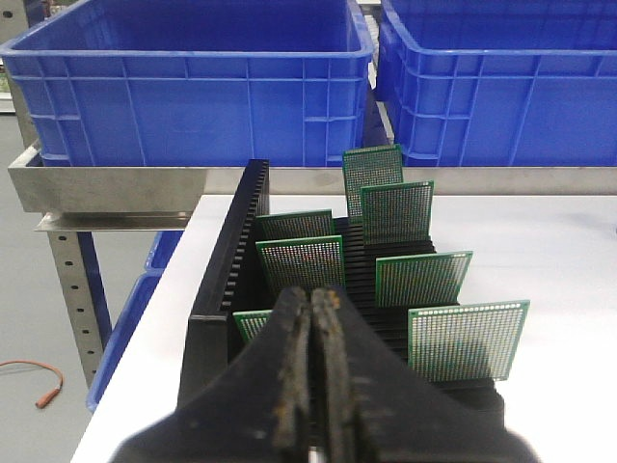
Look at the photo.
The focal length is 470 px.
The z-distance from the camera to the surface at <407, 23> is 31.6 inches.
From the viewpoint of this photo, the surface at <437, 166> is 24.1 inches away.
The camera's distance to the surface at <363, 107> comes out to 23.1 inches.
Measured from the camera, the surface at <177, 122> is 22.5 inches away.
The Euclidean distance from the surface at <44, 432> to the surface at <407, 23> measures 47.2 inches.
From the lens, the surface at <44, 432> is about 44.3 inches away.
In camera coordinates, the surface at <26, 415> has a depth of 46.0 inches.
